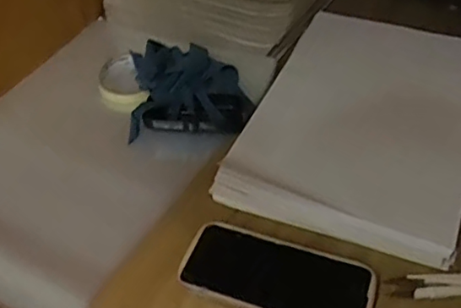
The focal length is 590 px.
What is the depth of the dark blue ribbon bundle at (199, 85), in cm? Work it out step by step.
Opposite edges: (132, 111), (253, 111)
True span ≈ 14.2 cm
Span in the image = 253 - 132 = 121 px
Distance = focal length × true span / span in the image = 590 × 14.2 / 121 = 69.2 cm
